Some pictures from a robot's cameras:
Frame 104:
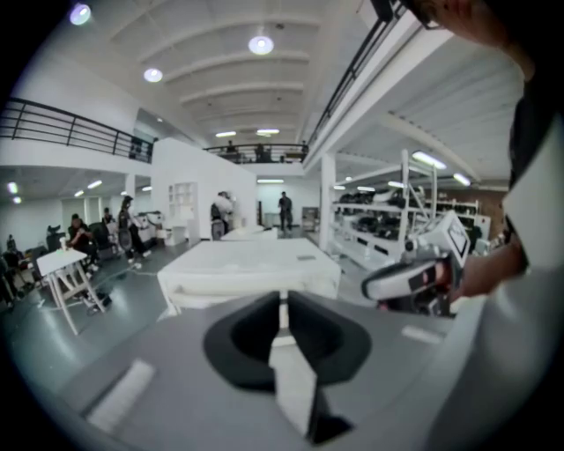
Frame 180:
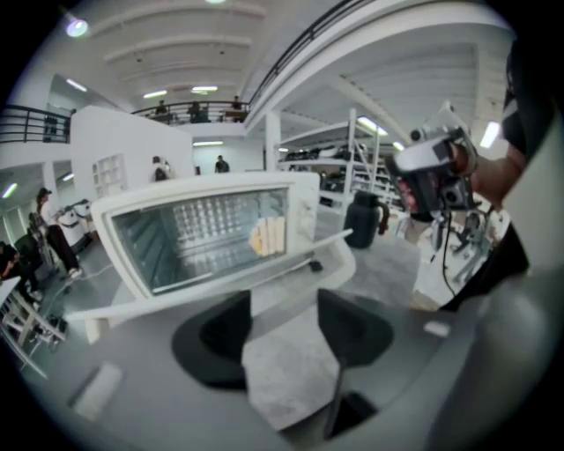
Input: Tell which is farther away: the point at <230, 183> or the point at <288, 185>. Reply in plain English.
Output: That's the point at <288, 185>.
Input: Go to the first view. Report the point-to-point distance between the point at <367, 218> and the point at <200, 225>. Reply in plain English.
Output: About 4.4 meters.
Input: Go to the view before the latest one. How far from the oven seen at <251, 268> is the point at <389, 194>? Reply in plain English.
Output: Close to 1.8 meters.
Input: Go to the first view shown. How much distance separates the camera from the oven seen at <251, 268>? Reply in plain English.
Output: Approximately 0.3 meters.
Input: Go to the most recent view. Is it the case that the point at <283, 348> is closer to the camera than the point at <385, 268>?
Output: Yes
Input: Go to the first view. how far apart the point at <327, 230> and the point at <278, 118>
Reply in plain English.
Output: Approximately 6.6 meters.
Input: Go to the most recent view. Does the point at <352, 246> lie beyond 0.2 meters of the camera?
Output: Yes
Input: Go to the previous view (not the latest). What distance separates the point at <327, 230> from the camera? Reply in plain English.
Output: It's roughly 3.0 meters from the lens.
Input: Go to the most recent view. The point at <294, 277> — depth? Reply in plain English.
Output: Roughly 0.4 meters from the viewpoint.
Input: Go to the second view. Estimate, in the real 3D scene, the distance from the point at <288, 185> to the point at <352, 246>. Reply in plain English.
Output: About 0.4 meters, straight-line.
